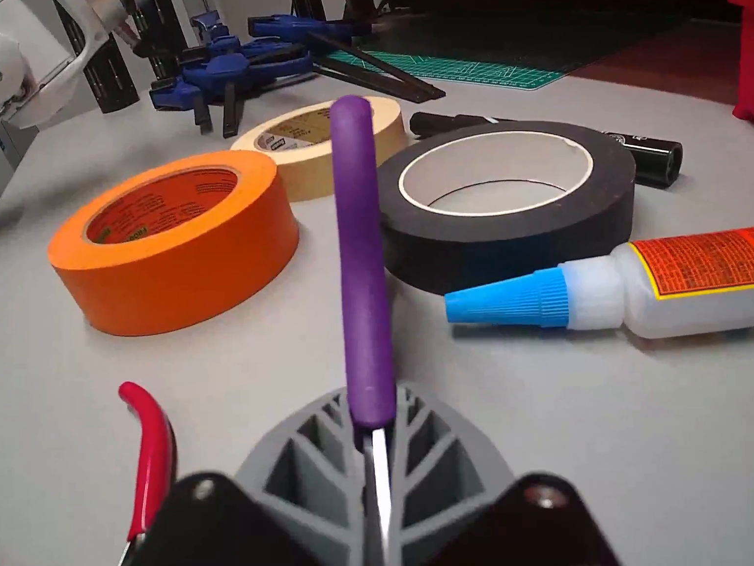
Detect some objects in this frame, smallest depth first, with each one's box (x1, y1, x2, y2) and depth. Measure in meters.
1. black tape roll: [378, 121, 635, 294]; 0.169 m
2. orange tape roll: [48, 151, 299, 335]; 0.182 m
3. black marker: [409, 112, 683, 189]; 0.198 m
4. beige masking tape roll: [231, 96, 408, 202]; 0.347 m
5. green cutting mat: [331, 51, 565, 90]; 0.482 m
6. blue clamp: [248, 14, 371, 43]; 0.641 m

